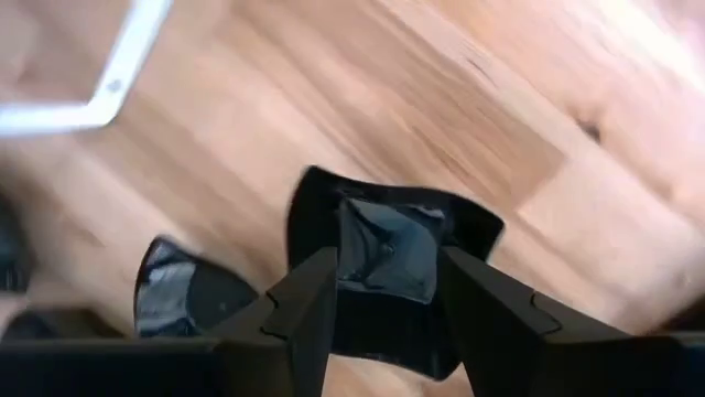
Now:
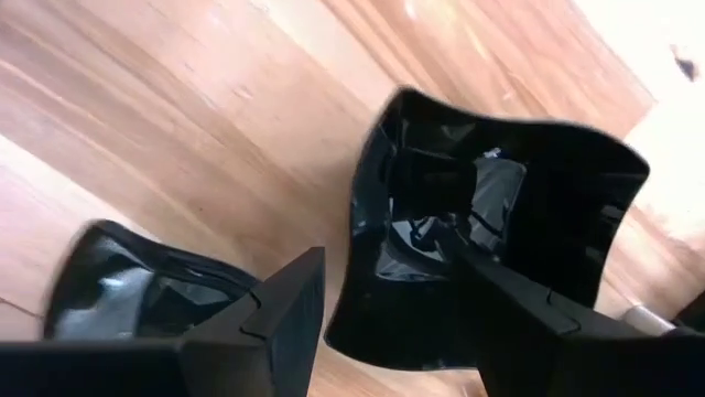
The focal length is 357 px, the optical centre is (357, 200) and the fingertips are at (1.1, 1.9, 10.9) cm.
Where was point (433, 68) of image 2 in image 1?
[367, 138]
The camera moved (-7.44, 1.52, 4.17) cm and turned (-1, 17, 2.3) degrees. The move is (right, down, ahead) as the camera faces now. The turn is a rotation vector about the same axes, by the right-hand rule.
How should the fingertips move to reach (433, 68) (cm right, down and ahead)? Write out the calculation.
In image 1: (367, 138)
Lens distortion: small
Corrected for the turn = (367, 138) rotated by (1, -17, -2.3) degrees = (256, 131)
Parallax in x = 256 − 433 = -177 px
Pixels from centre = 256 − 357 = -101 px
Depth = (focal length × move right − pixels from centre × move ahead) ÷ parallax = (357 × (-7.44) − (-101) × 4.17) ÷ (-177) = (-2656.08 − (-421.17)) ÷ (-177) = -2234.91 ÷ (-177) = 12.6 cm
Right of the camera = (x − centre x) × depth ÷ focal length = (433 − 357) × 12.6 ÷ 357 = 2.7 cm
Down from the camera = (y − centre y) × depth ÷ focal length = (68 − 200) × 12.6 ÷ 357 = -4.7 cm
Offset = (right, down, depth) − fingertips = (2.7, -4.7, 12.6) − (1.1, 1.9, 10.9) = (1.6, -6.6, 1.7) cm
Would closing now pinch that exact spot? no
